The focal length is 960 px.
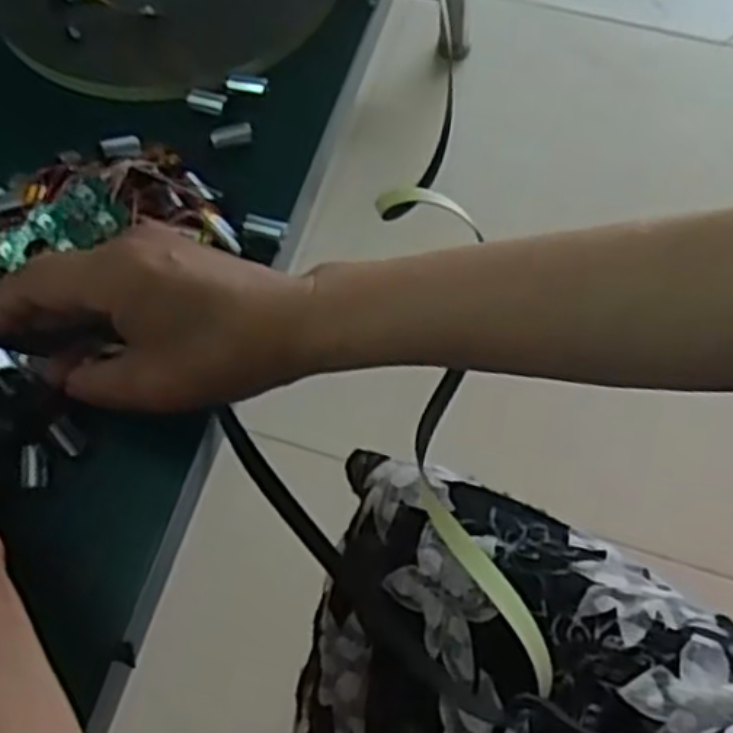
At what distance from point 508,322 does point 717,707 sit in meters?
0.26

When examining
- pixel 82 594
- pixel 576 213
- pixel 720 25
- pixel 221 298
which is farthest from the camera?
pixel 576 213

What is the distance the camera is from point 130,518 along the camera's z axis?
40.7 centimetres

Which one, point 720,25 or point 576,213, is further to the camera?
point 576,213

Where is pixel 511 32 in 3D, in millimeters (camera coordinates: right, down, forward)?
(212, -488, 1394)

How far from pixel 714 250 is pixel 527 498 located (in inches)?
30.96

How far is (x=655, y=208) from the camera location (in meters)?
1.50

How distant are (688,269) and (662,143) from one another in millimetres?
1200

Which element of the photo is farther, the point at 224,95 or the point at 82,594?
the point at 224,95

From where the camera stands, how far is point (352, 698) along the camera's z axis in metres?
0.69

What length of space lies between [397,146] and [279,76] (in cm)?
107.7

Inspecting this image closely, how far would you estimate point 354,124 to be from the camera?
1499 mm

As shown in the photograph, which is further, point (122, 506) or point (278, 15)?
point (278, 15)

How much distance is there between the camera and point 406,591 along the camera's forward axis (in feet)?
2.04

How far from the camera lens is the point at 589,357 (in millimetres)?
347

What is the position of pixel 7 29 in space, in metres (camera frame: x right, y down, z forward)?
(-0.181, -0.171, 0.491)

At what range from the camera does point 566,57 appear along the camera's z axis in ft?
4.58

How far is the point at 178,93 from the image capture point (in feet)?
1.54

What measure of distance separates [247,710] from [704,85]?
1070 mm

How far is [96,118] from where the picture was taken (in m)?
0.47

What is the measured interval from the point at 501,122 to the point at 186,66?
1.06 metres

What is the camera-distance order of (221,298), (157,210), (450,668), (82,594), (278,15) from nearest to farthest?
(221,298) < (82,594) < (157,210) < (278,15) < (450,668)

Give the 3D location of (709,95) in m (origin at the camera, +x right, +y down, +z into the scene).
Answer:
(0.499, -0.395, 1.383)
